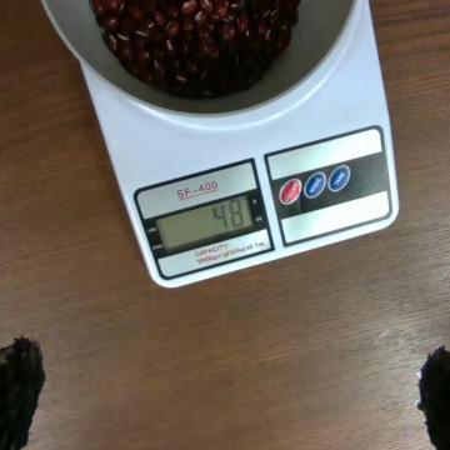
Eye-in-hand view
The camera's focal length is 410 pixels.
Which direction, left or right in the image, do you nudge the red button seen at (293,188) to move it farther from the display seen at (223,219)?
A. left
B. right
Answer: B
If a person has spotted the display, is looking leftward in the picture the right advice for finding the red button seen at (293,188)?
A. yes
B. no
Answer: B
